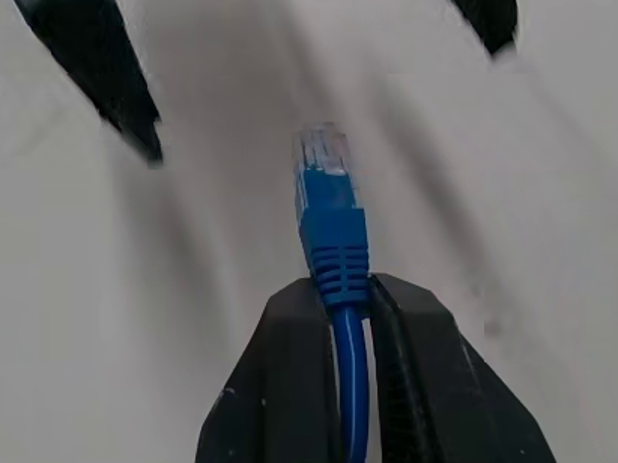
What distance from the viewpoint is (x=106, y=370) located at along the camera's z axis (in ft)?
0.489

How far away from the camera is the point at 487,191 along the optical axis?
0.196 metres

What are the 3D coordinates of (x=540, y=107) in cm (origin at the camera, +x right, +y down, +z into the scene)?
(8.5, -4.5, 22.1)

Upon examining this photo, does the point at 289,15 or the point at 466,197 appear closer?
the point at 466,197

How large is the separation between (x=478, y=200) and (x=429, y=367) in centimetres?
13.2

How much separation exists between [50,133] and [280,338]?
147mm

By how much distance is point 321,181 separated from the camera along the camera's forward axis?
108 millimetres

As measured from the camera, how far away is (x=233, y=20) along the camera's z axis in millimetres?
231

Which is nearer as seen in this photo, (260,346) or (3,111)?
(260,346)

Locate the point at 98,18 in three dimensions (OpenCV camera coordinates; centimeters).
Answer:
(-3.6, -3.7, 10.1)

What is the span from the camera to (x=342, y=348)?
9.0 centimetres

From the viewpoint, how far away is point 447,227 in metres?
0.186

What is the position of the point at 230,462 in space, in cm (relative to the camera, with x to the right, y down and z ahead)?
(-0.8, 2.4, 6.1)

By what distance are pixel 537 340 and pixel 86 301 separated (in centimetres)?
12.5

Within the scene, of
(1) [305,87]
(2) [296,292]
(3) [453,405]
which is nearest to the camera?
(3) [453,405]

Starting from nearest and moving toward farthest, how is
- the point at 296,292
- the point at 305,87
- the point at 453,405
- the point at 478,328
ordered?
the point at 453,405 → the point at 296,292 → the point at 478,328 → the point at 305,87

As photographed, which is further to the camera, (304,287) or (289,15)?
(289,15)

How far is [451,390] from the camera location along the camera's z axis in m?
0.068

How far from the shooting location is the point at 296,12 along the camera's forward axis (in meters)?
0.238

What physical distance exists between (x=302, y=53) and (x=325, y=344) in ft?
0.558

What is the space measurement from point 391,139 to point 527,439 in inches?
5.91

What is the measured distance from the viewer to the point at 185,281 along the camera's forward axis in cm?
16.6
